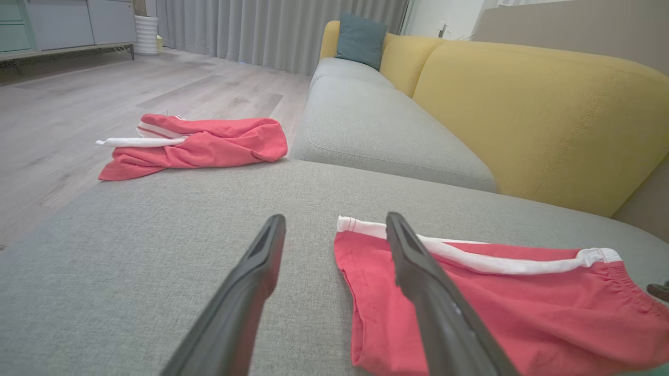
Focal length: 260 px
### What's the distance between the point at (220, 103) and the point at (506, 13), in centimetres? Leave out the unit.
179.8

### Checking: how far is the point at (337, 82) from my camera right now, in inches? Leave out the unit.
48.8

